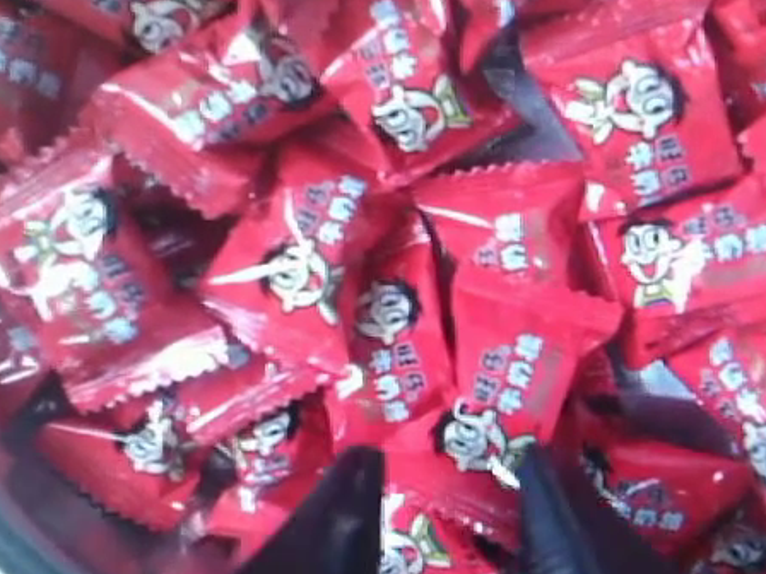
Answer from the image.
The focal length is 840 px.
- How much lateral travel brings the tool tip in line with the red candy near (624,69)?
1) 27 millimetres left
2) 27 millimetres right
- 2)
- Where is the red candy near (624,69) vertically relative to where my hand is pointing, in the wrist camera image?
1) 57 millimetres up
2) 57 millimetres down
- 1)
